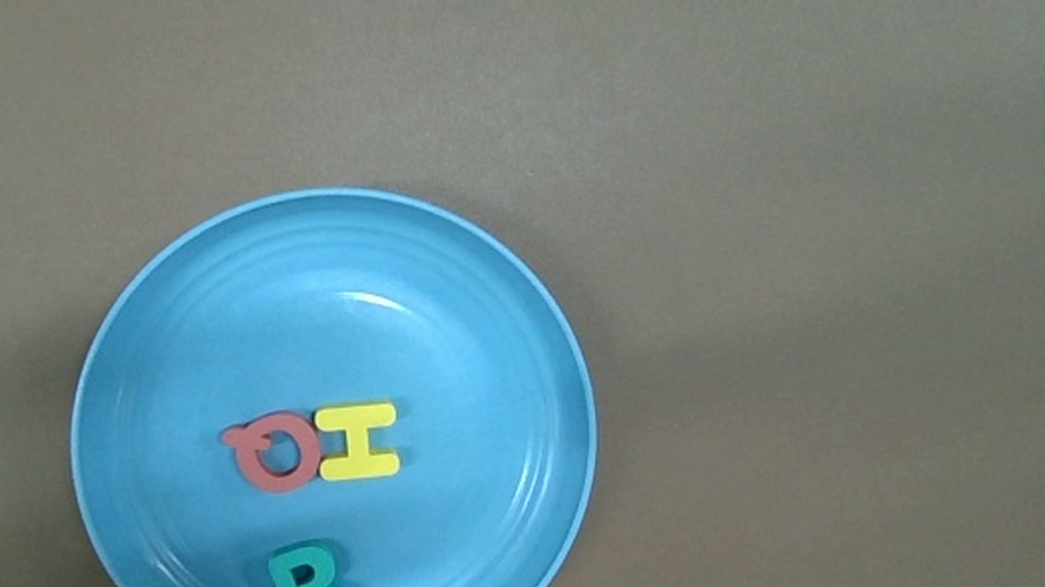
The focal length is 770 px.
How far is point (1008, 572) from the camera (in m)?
0.361
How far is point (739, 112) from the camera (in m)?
0.312
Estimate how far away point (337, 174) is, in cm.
29.9
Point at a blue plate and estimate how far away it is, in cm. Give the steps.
Location: (313, 301)
Endpoints: (72, 440), (596, 440)
Size in the image = 596 - 72 = 524 px
Actual size ~ 19.7 cm
Distance = focal length * actual size / size in the image = 770 * 19.7 / 524 = 28.9 cm
